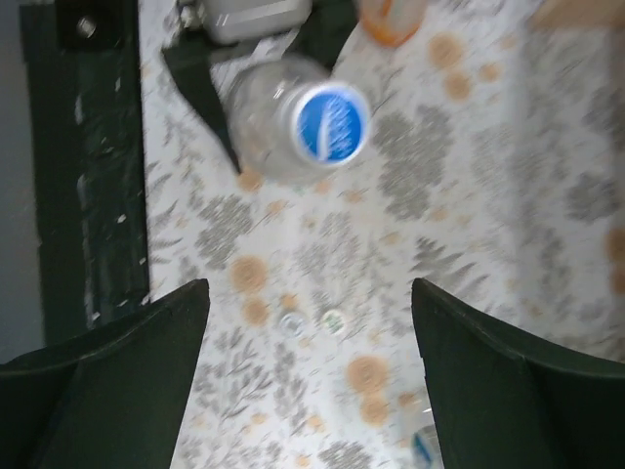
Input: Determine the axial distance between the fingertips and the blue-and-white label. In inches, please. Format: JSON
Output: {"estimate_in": 1.4}
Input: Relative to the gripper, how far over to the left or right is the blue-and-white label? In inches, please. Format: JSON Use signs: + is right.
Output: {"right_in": 0.3}
